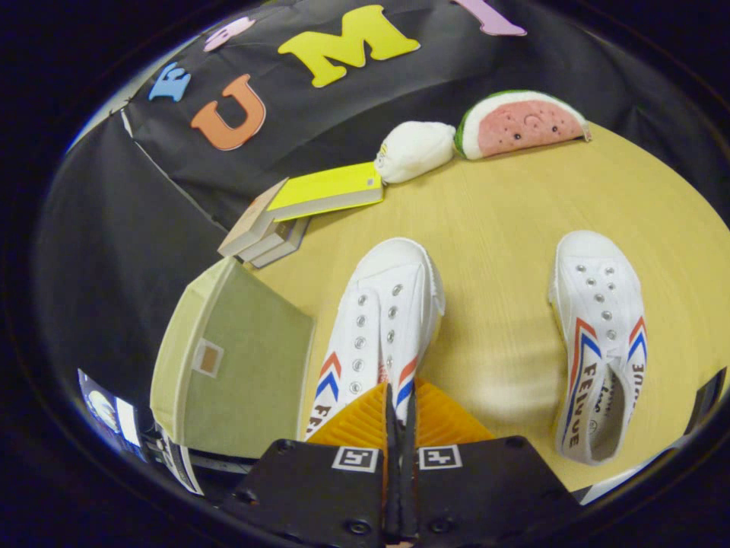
Query: Depth reading at the desk at [499, 228]?
Result: 0.295 m
Query: Depth reading at the surface at [426, 227]?
Result: 0.378 m
Query: Depth reading at the storage box at [234, 366]?
Result: 0.235 m
Query: Depth reading at the surface at [560, 301]?
Result: 0.169 m
Query: Depth reading at the surface at [256, 148]?
Result: 0.706 m
Query: Depth reading at the surface at [320, 192]?
Result: 0.495 m
Query: Distance between the storage box at [234, 366] and the desk at [499, 228] please
Result: 0.394 m
Query: how far is it the surface at [249, 288] to the surface at [560, 301]
Result: 0.347 m
